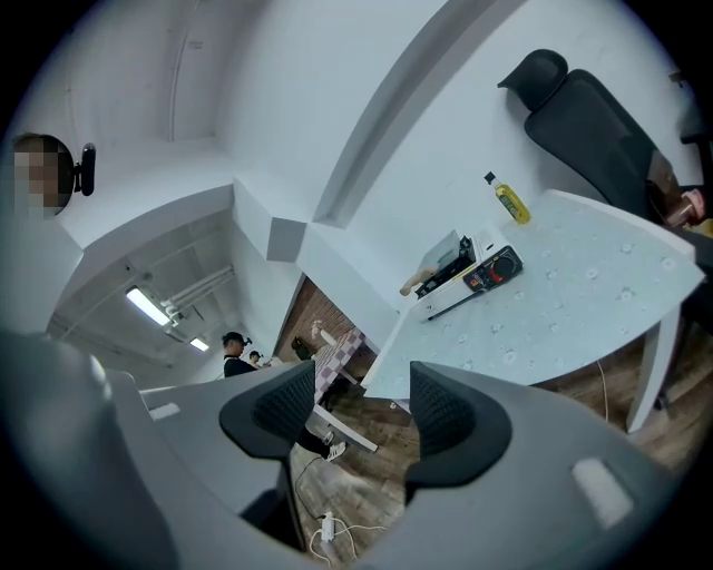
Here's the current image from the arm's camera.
Give me the range from the camera to the stove @ (474, 267). Use centimeters. about 35.0 cm
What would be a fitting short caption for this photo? Gripper's view of a tabletop cooking setup
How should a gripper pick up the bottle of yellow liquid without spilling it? Grip its body firmly, keep it upright
I'd like the distance from the camera to the surface at (508, 262). Use centimeters. about 29.2 cm
Which has more distance from the camera: the surface at (500, 362) or the surface at (500, 192)? the surface at (500, 192)
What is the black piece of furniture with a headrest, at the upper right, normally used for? It is normally used for sitting on, such as while working at a desk.
Compute the depth of the surface at (309, 268) in camera coordinates. Use centimeters. about 113.1 cm
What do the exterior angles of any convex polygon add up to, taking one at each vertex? They always add up to 360 degrees.
